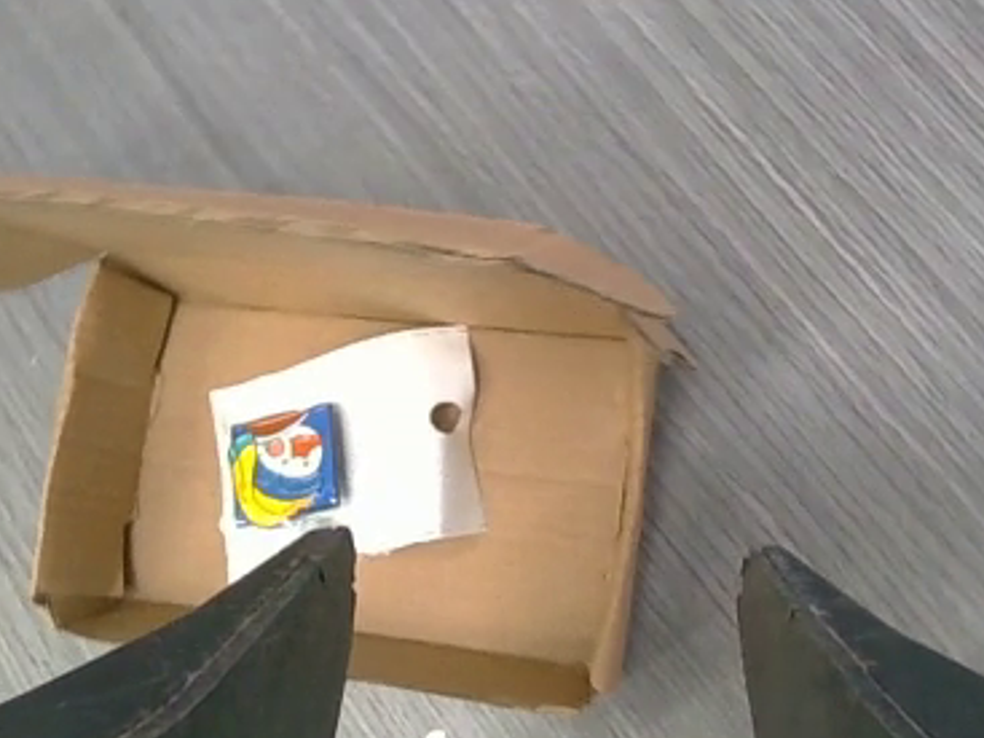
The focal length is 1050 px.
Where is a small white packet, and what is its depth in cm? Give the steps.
Pixel: (352, 436)
Edge pixels: (220, 474), (468, 429)
Size in the image = √((468 − 220)² + (474 − 429)²) = 252 px
Physical size ≈ 6.3 cm
Depth = focal length × physical size / size in the image = 1050 × 6.3 / 252 = 26.2 cm
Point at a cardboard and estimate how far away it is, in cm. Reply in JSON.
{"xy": [221, 288], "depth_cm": 25.0}
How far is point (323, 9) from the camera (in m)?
0.272
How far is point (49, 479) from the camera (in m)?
0.241
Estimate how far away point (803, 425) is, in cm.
23.7
